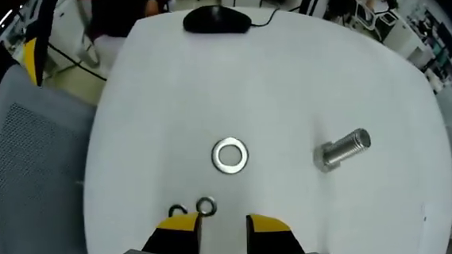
Operator: How wide do my fingers need to spread to hold the small washer at pixel [229, 170]?
Robot: about 1.3 in
